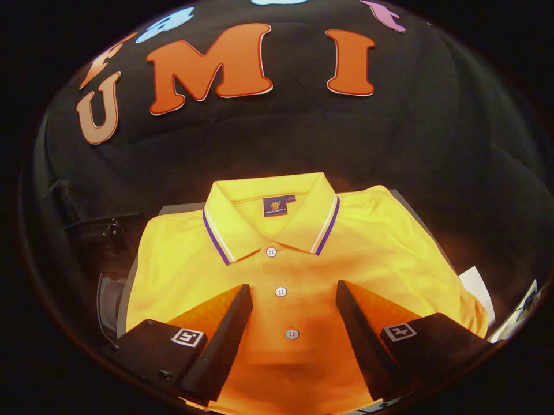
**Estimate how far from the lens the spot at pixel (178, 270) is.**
17.1 cm from the camera.

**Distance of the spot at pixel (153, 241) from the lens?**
20.0 cm or so.

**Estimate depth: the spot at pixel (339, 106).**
Close to 49.0 cm.

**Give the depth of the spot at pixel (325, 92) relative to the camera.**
Maybe 45.5 cm.

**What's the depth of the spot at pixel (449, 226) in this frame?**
It's 70.1 cm away.

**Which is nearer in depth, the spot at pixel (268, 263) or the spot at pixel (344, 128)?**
The spot at pixel (268, 263) is in front.

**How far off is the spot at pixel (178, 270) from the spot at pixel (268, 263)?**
~9.8 cm

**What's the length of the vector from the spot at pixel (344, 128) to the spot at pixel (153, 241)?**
Approximately 61.1 cm.

